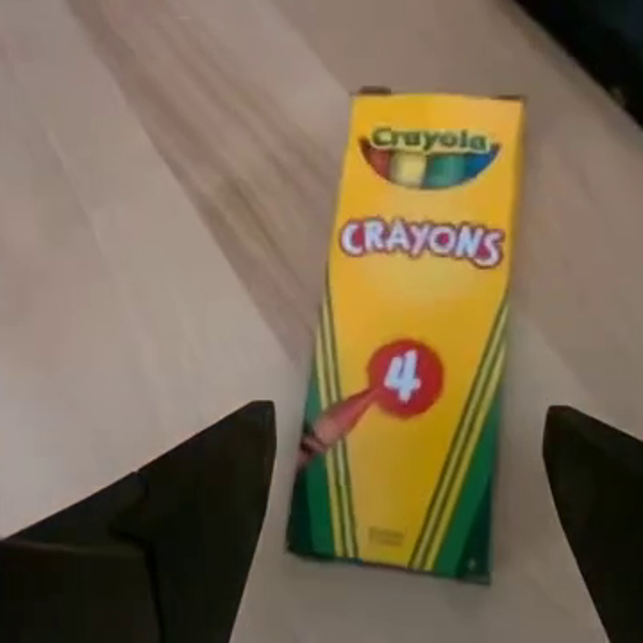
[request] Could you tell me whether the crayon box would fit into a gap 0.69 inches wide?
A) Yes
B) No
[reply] B) No
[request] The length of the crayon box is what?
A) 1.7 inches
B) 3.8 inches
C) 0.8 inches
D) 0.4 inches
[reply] B) 3.8 inches
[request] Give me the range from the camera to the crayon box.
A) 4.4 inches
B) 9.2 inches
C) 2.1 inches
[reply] A) 4.4 inches
